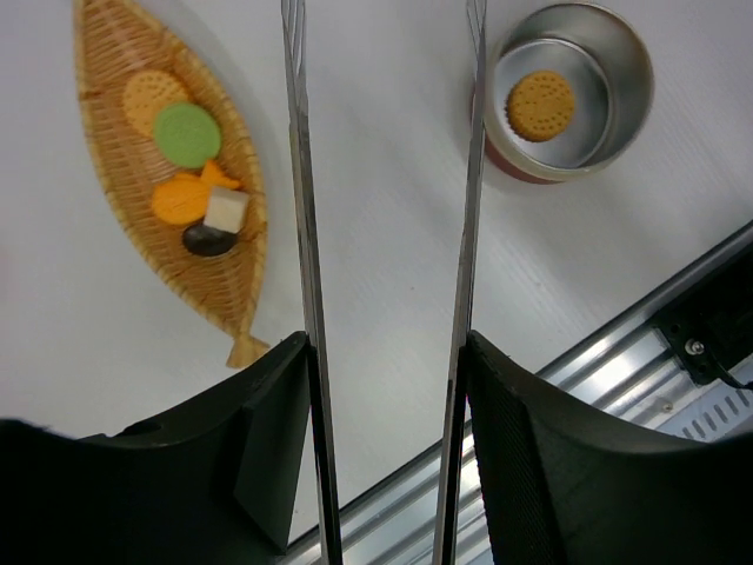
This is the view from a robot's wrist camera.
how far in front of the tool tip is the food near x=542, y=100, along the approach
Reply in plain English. The food near x=542, y=100 lies ahead of the gripper tips, along the gripper axis, by 23.7 cm.
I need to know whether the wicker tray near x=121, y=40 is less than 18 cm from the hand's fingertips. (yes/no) no
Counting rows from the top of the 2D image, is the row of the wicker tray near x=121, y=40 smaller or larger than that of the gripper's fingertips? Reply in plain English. The row number is smaller for the wicker tray near x=121, y=40.
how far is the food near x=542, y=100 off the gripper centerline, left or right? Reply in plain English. The left/right displacement of the food near x=542, y=100 relative to the tool tip is 11.4 cm right.
